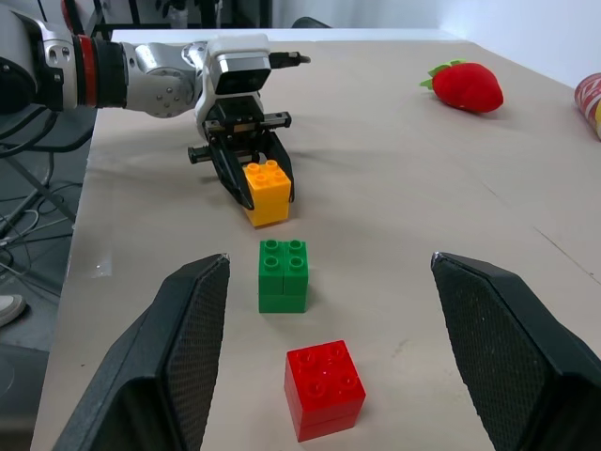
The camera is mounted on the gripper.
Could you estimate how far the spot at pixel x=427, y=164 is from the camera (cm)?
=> 40.4 centimeters
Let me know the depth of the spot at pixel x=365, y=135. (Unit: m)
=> 0.448 meters
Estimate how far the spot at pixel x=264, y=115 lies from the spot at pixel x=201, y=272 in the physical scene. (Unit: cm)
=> 27.3 centimeters
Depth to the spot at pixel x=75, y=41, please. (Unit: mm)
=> 293 millimeters
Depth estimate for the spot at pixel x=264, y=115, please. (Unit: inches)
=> 13.1 inches
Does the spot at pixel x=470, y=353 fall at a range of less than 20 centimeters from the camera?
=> yes
